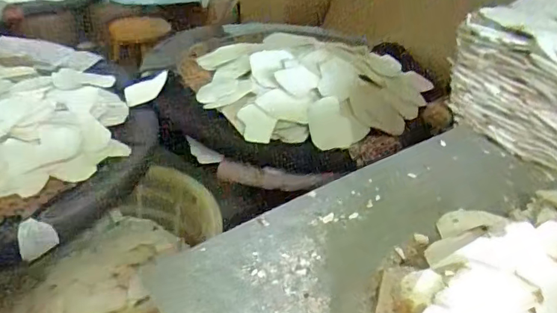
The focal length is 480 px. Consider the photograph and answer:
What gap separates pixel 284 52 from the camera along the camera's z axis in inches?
49.11

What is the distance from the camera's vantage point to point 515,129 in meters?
0.744

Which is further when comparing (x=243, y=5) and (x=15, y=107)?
(x=243, y=5)

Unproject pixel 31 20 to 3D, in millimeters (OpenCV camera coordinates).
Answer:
(-1141, -630, 2197)

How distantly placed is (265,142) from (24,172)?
0.519m

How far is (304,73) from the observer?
1.169m

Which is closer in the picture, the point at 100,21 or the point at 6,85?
the point at 6,85

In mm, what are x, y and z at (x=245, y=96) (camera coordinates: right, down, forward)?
(-83, -148, 1176)

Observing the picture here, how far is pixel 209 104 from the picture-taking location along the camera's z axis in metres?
1.217

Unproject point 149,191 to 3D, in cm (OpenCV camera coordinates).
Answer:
(-30.1, 8.1, 110.9)

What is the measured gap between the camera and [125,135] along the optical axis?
1.132 m

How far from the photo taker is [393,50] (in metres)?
1.591

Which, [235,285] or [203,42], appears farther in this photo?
[203,42]

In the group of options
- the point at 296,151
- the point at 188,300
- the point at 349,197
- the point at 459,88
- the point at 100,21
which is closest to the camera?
the point at 188,300

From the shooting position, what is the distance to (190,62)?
4.935 feet

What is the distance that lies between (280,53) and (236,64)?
5.47 inches

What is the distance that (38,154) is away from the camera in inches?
39.42

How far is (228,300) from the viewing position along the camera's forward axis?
49.8 cm

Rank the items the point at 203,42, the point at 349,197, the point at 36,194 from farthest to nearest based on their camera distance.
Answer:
the point at 203,42 > the point at 36,194 > the point at 349,197

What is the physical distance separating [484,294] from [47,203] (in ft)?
2.717

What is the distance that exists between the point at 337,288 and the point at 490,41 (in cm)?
46.7

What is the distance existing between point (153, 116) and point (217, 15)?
103.6 centimetres

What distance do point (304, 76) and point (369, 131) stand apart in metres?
0.209
